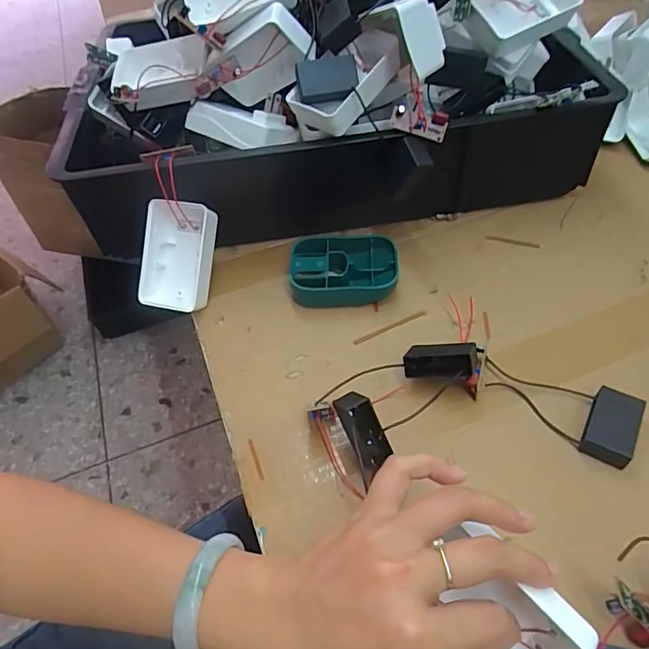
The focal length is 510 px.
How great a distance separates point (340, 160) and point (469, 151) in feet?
0.457

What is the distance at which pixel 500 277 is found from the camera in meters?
0.449

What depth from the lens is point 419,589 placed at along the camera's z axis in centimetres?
21.8

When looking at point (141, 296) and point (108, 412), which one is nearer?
point (141, 296)

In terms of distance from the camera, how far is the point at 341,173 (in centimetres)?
54.6

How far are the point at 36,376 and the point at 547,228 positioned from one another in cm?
133.9

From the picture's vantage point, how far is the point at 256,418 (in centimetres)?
37.4

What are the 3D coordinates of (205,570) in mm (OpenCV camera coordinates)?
(-62, 127, 262)

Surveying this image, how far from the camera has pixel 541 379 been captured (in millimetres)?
377

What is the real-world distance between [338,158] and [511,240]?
191 millimetres

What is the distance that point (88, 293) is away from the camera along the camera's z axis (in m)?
1.456

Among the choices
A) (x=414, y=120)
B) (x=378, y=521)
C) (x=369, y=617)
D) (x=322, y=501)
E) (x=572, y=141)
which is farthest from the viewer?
(x=572, y=141)

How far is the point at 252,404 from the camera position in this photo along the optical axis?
1.255 feet

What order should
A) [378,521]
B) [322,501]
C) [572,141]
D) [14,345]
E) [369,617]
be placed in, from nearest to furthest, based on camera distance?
1. [369,617]
2. [378,521]
3. [322,501]
4. [572,141]
5. [14,345]

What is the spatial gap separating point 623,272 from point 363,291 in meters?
0.230

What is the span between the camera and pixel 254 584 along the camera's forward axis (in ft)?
0.845

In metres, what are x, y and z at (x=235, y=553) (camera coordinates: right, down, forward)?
(-0.048, 0.124, 0.276)

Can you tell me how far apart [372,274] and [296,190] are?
173mm

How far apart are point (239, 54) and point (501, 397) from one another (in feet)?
1.173

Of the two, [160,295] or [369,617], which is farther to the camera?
[160,295]

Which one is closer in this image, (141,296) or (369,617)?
(369,617)

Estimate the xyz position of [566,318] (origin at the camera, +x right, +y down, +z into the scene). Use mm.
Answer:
(200, -5, 418)

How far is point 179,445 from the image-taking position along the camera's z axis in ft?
4.015
